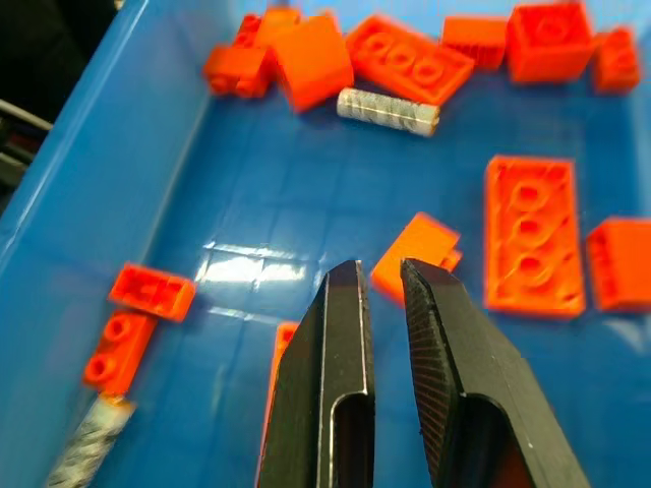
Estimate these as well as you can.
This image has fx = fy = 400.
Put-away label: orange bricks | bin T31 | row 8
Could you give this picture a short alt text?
Black gripper jaws over orange bricks in a blue bin
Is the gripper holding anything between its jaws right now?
No, the jaws look empty
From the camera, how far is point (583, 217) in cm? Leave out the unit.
16.8
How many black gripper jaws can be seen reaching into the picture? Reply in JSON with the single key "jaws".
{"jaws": 2}
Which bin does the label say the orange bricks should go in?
Bin T31
